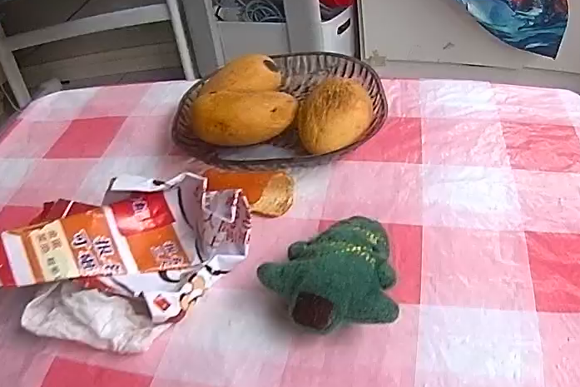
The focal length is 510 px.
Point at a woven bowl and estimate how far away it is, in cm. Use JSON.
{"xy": [304, 70], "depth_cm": 37.5}
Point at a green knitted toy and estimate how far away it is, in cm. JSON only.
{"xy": [336, 276], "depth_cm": 21.1}
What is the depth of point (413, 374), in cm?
20.1
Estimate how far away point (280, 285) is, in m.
0.225
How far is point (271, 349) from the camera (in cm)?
22.3
